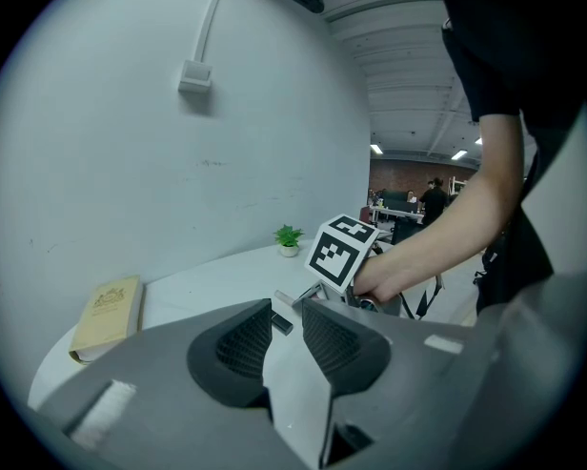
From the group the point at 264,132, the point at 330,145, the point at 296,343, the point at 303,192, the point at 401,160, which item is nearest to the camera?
the point at 296,343

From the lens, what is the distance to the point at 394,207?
3232mm

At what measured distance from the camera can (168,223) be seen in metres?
0.32

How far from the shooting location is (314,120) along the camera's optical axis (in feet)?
2.24

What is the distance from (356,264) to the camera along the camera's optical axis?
153mm

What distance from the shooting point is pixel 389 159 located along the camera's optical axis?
14.505ft

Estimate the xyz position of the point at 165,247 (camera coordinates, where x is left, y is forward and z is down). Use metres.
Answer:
(0.366, 0.326, 0.038)

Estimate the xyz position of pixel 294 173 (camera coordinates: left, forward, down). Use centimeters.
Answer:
(-0.8, 66.6, -29.8)

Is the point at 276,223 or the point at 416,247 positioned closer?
the point at 416,247

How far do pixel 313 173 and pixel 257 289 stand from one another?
69.1 cm

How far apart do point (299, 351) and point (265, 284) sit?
189mm

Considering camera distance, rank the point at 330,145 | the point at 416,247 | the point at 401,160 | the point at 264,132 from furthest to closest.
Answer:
the point at 401,160, the point at 330,145, the point at 264,132, the point at 416,247

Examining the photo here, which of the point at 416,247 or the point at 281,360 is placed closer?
the point at 416,247

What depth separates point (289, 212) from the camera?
69.7cm

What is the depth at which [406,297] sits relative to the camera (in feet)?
0.96

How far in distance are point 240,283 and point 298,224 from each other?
1.601 ft

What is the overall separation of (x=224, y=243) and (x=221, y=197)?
159mm

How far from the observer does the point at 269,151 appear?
0.52m

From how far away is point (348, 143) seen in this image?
1076 mm

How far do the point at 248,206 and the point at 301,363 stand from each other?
49.0 centimetres

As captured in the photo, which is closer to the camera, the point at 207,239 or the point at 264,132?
the point at 207,239

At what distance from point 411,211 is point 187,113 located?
4.19 m

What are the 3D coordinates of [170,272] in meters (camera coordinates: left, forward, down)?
(0.372, 0.346, 0.116)
